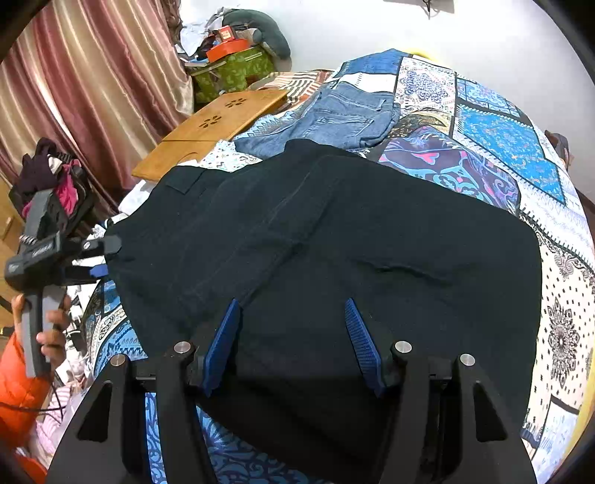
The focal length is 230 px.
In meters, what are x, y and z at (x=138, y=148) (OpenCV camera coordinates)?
(-0.984, -0.636, 1.156)

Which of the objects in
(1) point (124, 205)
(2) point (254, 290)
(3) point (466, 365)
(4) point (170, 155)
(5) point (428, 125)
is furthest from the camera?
(1) point (124, 205)

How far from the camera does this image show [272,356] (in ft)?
0.348

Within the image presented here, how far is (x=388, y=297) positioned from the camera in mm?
116

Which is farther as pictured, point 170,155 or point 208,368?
point 170,155

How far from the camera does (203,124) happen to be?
63.0 centimetres

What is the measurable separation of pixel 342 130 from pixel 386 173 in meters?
0.251

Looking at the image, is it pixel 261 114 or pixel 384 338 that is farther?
pixel 261 114

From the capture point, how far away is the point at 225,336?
88mm

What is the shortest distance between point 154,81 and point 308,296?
1.746 metres

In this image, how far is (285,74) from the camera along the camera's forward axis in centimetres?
85.8

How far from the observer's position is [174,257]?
181 millimetres

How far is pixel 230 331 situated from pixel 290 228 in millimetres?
83

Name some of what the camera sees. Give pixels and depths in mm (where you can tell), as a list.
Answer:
- black pants [316, 261]: 141 mm
- bed [495, 149]
- wooden tray [219, 127]: 584 mm
- blue jeans [342, 115]: 412 mm

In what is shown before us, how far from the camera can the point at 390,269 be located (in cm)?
12.5

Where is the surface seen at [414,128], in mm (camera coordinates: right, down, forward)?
(191, -182, 282)

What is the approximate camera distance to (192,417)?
0.149 feet

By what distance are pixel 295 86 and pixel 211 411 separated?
40.83 inches
